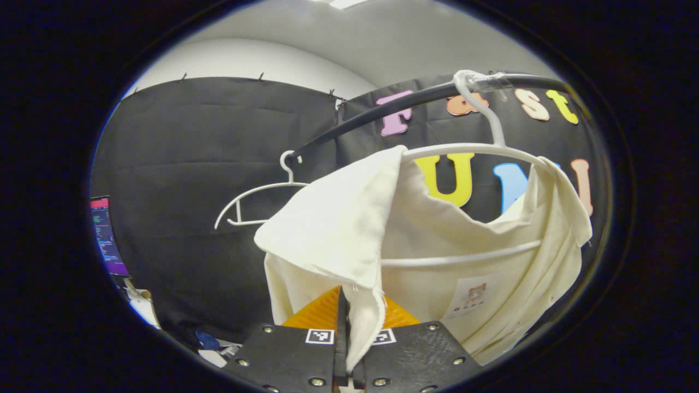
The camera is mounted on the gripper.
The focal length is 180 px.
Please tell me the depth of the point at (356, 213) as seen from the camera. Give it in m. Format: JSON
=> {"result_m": 0.092}
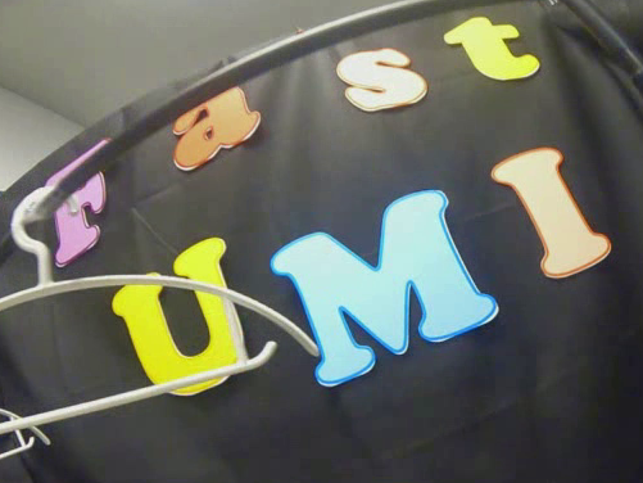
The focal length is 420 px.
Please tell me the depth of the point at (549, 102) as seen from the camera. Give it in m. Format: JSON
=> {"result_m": 0.820}
